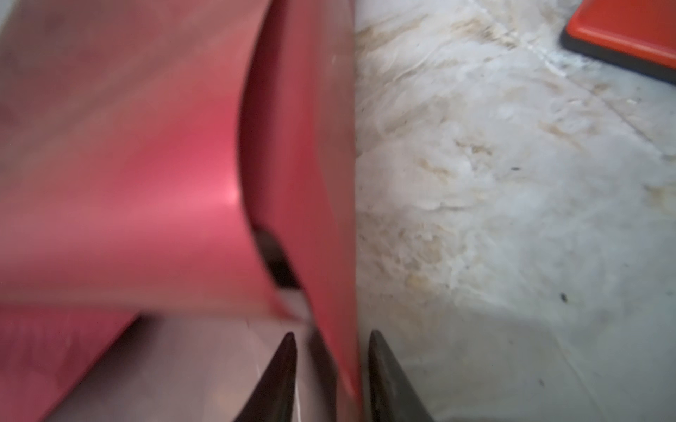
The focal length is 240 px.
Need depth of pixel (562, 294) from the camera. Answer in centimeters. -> 9
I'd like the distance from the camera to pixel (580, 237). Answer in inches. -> 4
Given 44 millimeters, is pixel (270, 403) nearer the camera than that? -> Nope
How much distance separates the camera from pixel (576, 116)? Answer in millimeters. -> 104
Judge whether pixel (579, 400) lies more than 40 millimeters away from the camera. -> Yep
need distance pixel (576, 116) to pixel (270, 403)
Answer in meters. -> 0.16
